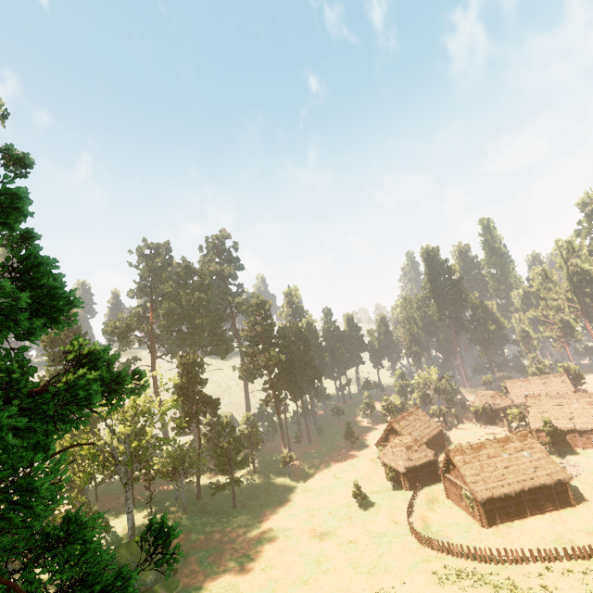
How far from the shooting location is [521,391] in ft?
233

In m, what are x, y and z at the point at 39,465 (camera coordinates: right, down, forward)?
(-4.90, 3.22, 5.65)

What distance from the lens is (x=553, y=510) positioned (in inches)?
1437

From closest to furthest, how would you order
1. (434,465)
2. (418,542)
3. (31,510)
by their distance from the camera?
(31,510)
(418,542)
(434,465)

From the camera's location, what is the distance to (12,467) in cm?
552

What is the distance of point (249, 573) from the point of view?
33.5 metres

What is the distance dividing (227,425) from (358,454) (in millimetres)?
30759

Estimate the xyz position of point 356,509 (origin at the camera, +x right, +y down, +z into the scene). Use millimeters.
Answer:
(8661, 30817, 42969)

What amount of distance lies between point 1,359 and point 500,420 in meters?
82.1

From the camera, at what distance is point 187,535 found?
135 feet

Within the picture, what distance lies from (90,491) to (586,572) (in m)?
79.0

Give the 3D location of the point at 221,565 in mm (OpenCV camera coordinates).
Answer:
(-9025, 32568, 35875)

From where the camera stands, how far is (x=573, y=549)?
24.9 m

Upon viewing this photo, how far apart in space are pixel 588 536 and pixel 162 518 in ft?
151

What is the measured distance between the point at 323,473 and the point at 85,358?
5720cm

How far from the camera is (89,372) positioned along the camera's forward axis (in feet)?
35.2

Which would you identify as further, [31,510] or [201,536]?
[201,536]

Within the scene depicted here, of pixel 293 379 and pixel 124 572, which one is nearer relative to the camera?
pixel 124 572

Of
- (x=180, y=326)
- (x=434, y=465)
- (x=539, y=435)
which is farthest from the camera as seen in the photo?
(x=180, y=326)

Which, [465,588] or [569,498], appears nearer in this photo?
[465,588]

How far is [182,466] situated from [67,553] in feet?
152

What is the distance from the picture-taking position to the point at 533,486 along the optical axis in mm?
36688

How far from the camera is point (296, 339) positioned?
79062 mm
